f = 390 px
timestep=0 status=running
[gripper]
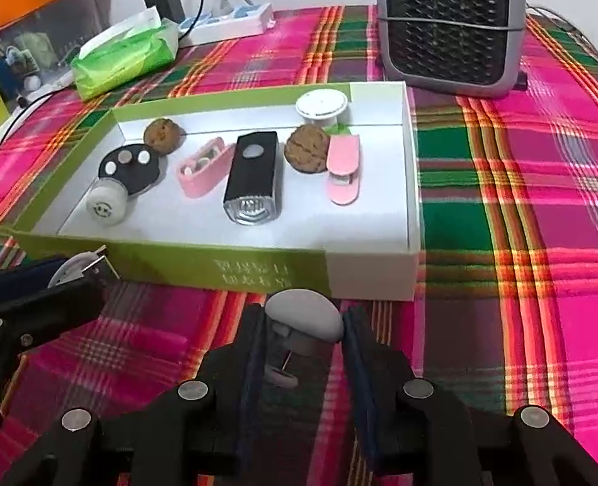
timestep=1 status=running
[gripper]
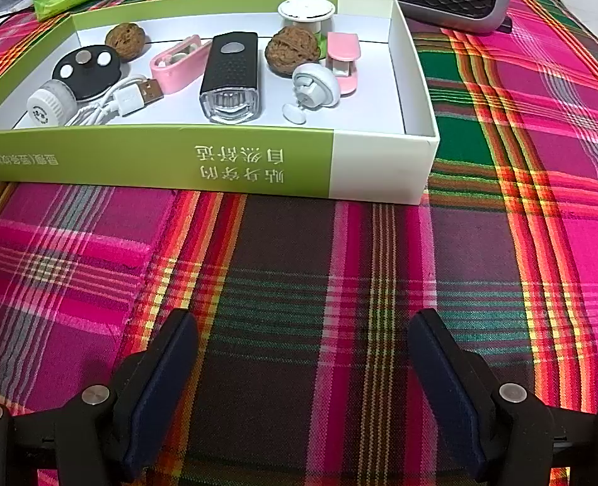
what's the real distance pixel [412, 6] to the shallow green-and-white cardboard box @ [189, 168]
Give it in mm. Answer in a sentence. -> I get 221 mm.
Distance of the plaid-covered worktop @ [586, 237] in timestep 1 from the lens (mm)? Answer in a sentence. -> It's roughly 142 mm from the lens.
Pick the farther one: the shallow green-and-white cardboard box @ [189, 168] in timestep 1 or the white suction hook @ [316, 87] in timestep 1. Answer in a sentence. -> The white suction hook sits farther back.
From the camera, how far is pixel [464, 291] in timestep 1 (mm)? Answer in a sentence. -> That's 132 mm.
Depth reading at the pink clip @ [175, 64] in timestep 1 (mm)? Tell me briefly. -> Close to 189 mm.
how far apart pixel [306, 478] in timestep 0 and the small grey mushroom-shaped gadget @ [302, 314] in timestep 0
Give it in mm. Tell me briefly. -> Looks like 71 mm.
